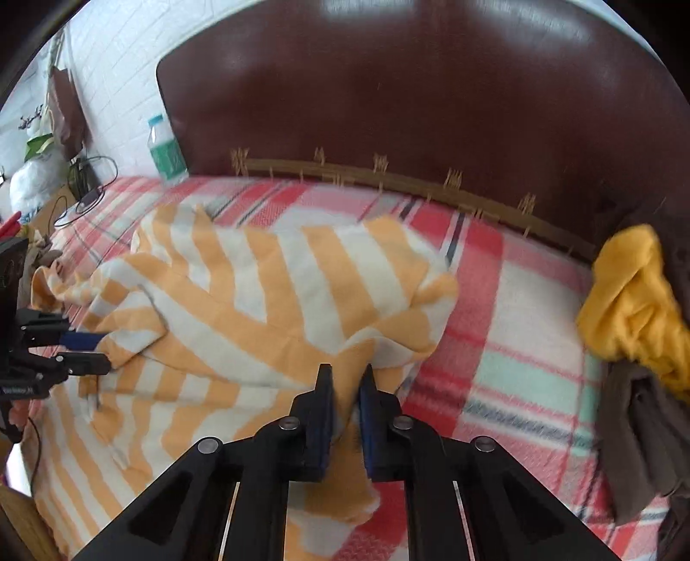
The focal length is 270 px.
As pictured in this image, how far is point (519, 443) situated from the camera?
0.114 meters

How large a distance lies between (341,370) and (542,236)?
0.706 ft

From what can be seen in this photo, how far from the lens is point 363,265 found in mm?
183

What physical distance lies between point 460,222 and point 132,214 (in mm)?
521

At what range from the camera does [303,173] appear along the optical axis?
28.2cm

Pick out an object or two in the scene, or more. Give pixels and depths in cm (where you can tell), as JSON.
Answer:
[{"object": "plaid bed", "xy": [509, 311], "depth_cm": 16.0}, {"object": "dark headboard", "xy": [410, 99], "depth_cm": 16.5}, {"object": "yellow cloth", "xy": [634, 298]}, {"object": "bottle", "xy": [166, 151], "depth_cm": 34.9}]

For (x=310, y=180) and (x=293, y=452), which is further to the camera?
(x=310, y=180)

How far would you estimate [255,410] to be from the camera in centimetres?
13.8

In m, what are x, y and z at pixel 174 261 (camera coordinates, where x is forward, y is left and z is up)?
(0.216, 0.164, 0.038)

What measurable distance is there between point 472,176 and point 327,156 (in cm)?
14.7

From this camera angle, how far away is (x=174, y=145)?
1.150ft

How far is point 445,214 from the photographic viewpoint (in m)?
0.223

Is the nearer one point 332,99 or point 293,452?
point 293,452

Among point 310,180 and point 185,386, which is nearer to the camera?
point 185,386

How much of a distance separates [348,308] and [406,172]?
14.5cm

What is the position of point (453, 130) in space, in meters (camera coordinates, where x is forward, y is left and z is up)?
(0.170, -0.086, 0.136)

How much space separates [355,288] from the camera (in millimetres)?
175

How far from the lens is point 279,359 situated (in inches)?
6.23
